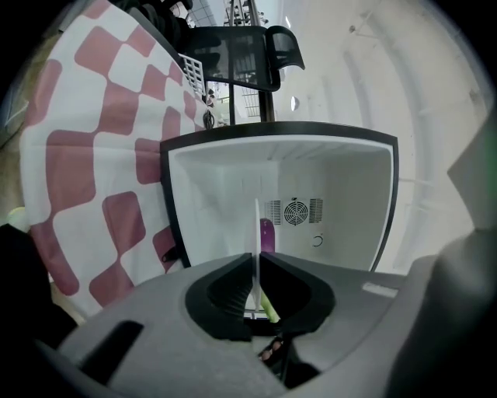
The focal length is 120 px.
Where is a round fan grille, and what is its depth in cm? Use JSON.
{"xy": [296, 212], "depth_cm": 39.1}
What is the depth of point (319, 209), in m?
0.39
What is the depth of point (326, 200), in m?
0.38
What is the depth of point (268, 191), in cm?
39.2
